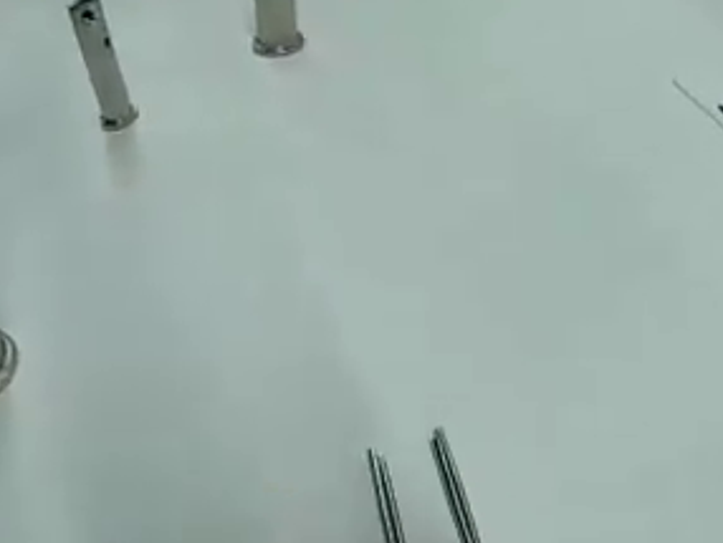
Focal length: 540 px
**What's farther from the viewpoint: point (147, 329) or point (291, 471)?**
point (147, 329)

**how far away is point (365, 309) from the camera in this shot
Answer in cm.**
16.2 centimeters

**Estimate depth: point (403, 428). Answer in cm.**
14.0 centimeters

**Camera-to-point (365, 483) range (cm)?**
13.0 centimeters

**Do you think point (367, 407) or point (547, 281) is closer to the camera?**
point (367, 407)

